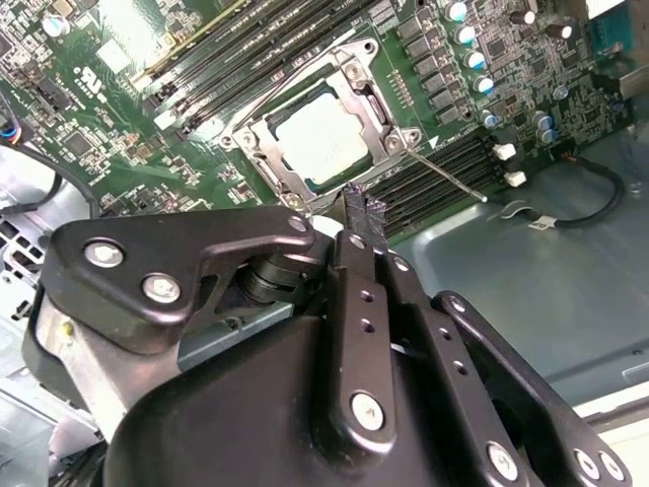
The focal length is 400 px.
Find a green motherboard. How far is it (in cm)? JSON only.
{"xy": [125, 88], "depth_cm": 21.6}
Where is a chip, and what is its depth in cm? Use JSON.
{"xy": [77, 144], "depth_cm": 23.2}
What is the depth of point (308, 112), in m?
0.218
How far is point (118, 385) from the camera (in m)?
0.063
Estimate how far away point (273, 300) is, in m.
0.111
